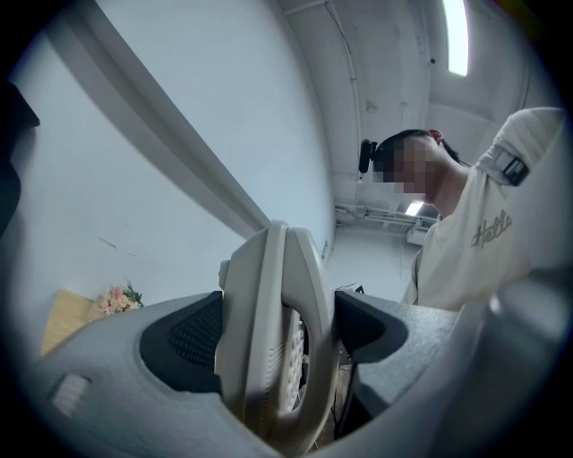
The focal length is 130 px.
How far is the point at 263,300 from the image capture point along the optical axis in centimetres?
8.6

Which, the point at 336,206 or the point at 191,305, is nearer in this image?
the point at 191,305

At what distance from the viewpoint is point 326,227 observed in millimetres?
2447

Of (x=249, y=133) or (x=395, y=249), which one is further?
(x=395, y=249)

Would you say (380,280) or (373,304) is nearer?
(373,304)

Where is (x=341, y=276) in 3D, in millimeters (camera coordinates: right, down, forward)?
(1355, 1202, 3043)

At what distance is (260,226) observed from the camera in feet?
3.470

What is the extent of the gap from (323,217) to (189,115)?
206.2 centimetres

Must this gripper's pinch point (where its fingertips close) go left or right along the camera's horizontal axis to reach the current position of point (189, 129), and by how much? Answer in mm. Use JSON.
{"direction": "left", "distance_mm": 365}

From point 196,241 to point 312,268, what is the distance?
0.710 metres

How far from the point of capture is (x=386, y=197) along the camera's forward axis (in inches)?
90.07

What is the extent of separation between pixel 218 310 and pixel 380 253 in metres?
3.814

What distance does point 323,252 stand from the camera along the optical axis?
2.581m

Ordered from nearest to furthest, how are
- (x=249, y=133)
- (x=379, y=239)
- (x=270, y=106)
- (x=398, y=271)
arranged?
(x=249, y=133) < (x=270, y=106) < (x=398, y=271) < (x=379, y=239)

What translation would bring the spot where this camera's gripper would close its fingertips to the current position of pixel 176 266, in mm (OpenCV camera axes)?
(-530, 132, 424)

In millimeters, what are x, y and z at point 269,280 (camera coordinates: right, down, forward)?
(-12, 37, 91)

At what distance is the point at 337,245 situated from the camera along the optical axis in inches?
134.43

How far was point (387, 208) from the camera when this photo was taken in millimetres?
2536

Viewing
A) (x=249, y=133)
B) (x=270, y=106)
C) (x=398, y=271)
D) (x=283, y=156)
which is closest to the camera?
(x=249, y=133)

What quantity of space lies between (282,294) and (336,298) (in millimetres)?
41

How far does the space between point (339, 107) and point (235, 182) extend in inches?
68.56

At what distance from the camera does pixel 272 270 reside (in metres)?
0.094

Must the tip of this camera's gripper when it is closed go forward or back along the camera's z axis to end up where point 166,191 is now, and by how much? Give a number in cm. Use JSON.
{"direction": "forward", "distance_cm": 34.6}

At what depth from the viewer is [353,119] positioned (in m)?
1.369

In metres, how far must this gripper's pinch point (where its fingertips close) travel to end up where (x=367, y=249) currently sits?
3.701

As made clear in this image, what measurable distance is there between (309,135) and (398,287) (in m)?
3.616

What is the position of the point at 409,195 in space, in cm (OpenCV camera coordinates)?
(236.1, -61.4, 201.3)
